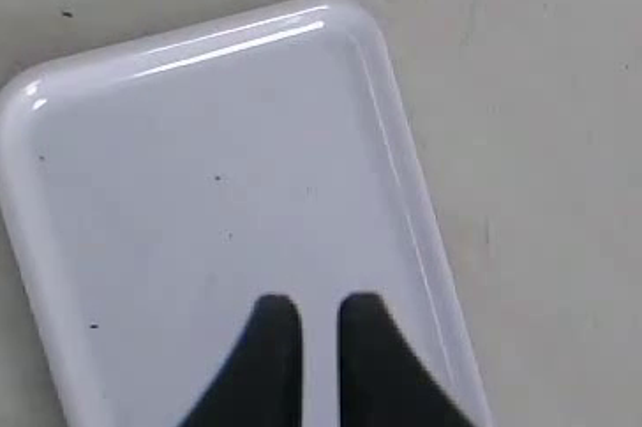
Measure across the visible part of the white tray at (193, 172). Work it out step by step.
Real span ≈ 19.6 cm
Edge pixels: (49, 362), (442, 248)
Span in the image = √((442 - 49)² + (362 - 248)²) = 409 px
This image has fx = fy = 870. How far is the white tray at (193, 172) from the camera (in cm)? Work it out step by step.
Distance = focal length × real span / span in the image = 870 × 19.6 / 409 = 41.7 cm
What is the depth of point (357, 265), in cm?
42.7
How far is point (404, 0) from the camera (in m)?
0.458
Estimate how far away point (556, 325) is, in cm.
48.8
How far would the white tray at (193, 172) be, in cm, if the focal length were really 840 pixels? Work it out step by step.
Distance = focal length × real span / span in the image = 840 × 19.6 / 409 = 40.3 cm
